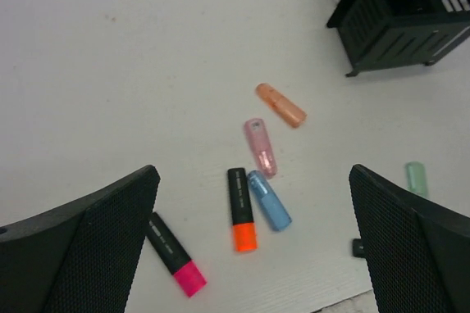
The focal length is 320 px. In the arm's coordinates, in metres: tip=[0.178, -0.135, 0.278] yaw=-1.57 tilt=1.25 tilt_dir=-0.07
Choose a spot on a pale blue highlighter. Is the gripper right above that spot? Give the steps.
Pale blue highlighter: pixel (274, 211)
Where the gripper would land: (215, 240)
Error right in the image ≈ 0.073 m
Error up in the image ≈ 0.035 m
Image right, in the arm's axes = (cos(yaw), sin(yaw)) = (cos(-1.57), sin(-1.57)) = (0.001, -1.000)
Image up, in the arm's axes = (-sin(yaw), cos(yaw)) = (1.000, 0.001)
Move = error right * image right + error up * image up = 0.073 * (0.001, -1.000) + 0.035 * (1.000, 0.001) = (0.035, -0.073) m
New position = tip + move = (0.178, -0.135) + (0.035, -0.073) = (0.213, -0.208) m
Distance to move = sqrt(0.035^2 + (-0.073)^2) = 0.081 m
Lined up (within 0.02 m)? 0.081 >= 0.02, so no
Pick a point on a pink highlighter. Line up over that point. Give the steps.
Pink highlighter: pixel (256, 132)
Where the gripper would land: (215, 240)
Error right in the image ≈ 0.047 m
Error up in the image ≈ 0.143 m
Image right, in the arm's axes = (cos(yaw), sin(yaw)) = (cos(-1.57), sin(-1.57)) = (0.001, -1.000)
Image up, in the arm's axes = (-sin(yaw), cos(yaw)) = (1.000, 0.001)
Move = error right * image right + error up * image up = 0.047 * (0.001, -1.000) + 0.143 * (1.000, 0.001) = (0.143, -0.047) m
New position = tip + move = (0.178, -0.135) + (0.143, -0.047) = (0.321, -0.182) m
Distance to move = sqrt(0.143^2 + (-0.047)^2) = 0.151 m
Lined up before the move (within 0.02 m)? 0.151 >= 0.02, so no
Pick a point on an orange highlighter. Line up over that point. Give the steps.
Orange highlighter: pixel (290, 113)
Where the gripper would land: (215, 240)
Error right in the image ≈ 0.098 m
Error up in the image ≈ 0.177 m
Image right, in the arm's axes = (cos(yaw), sin(yaw)) = (cos(-1.57), sin(-1.57)) = (0.001, -1.000)
Image up, in the arm's axes = (-sin(yaw), cos(yaw)) = (1.000, 0.001)
Move = error right * image right + error up * image up = 0.098 * (0.001, -1.000) + 0.177 * (1.000, 0.001) = (0.177, -0.098) m
New position = tip + move = (0.178, -0.135) + (0.177, -0.098) = (0.355, -0.233) m
Distance to move = sqrt(0.177^2 + (-0.098)^2) = 0.202 m
Lined up before the move (within 0.02 m)? 0.202 >= 0.02, so no
